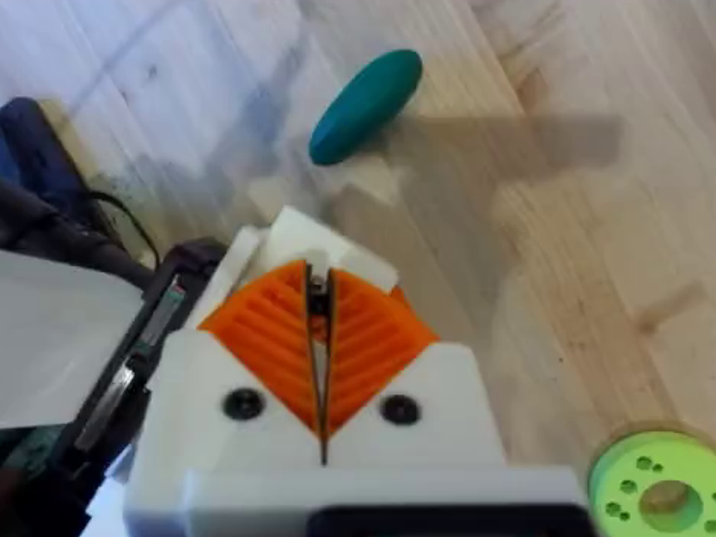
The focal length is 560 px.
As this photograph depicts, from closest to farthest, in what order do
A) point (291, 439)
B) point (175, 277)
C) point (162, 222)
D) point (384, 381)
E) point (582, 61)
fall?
point (291, 439) < point (384, 381) < point (175, 277) < point (582, 61) < point (162, 222)

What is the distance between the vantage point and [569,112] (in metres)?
0.356

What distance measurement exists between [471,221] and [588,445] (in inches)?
6.90

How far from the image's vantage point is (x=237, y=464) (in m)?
0.103

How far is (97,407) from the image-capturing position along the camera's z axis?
0.206 metres

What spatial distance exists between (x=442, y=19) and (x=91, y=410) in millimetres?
298

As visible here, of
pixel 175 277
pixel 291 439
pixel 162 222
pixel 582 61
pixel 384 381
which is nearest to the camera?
pixel 291 439

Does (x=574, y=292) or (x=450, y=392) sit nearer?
(x=450, y=392)

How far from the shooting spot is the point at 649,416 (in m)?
0.391

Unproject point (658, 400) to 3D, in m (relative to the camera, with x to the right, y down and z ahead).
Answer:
(0.197, 0.087, 0.388)

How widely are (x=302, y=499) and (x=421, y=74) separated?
304 millimetres

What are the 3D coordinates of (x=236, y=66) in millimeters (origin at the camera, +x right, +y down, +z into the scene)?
(-81, -135, 365)

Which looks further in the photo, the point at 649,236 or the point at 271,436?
the point at 649,236

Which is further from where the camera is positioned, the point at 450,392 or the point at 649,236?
the point at 649,236

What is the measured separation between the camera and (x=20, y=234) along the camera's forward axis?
20.8 cm

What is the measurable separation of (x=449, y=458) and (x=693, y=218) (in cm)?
32.5

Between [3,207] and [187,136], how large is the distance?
0.600ft

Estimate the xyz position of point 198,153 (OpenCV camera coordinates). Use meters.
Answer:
(-0.111, -0.080, 0.378)

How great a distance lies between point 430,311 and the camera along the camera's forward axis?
0.389 m

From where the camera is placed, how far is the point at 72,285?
0.582ft

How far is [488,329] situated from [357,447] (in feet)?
0.961

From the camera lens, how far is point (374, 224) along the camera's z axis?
37.9 cm

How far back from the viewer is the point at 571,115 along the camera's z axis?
14.04 inches
